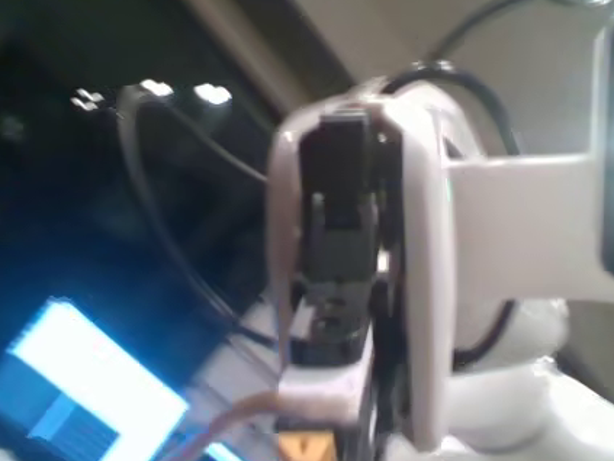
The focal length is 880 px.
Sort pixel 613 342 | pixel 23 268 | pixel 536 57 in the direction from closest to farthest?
pixel 536 57 → pixel 23 268 → pixel 613 342

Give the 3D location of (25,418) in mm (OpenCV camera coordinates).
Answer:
(-700, 467, 2181)

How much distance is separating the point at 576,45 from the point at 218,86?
1.061 m

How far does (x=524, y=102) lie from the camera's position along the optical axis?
2.539 m

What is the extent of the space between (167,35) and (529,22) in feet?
3.754

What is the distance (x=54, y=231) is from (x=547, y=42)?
1567mm

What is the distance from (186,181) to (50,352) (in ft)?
2.845

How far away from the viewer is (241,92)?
2.680 m

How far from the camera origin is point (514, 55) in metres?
2.399

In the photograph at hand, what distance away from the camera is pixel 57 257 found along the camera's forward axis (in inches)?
109.89

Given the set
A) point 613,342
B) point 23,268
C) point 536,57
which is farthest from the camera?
point 613,342

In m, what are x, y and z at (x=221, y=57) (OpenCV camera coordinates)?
(-0.251, -0.506, 2.598)

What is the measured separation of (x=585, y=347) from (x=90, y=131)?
7.003 ft

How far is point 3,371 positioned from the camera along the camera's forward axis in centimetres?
218.4

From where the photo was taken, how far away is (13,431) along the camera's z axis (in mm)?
2186

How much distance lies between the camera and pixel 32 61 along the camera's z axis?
2665 millimetres

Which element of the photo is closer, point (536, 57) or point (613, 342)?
point (536, 57)

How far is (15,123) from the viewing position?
2.683 meters

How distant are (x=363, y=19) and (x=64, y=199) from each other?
1087 mm

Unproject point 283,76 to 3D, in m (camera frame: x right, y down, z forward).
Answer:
(-0.069, -0.453, 2.612)

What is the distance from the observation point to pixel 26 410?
2.184 m
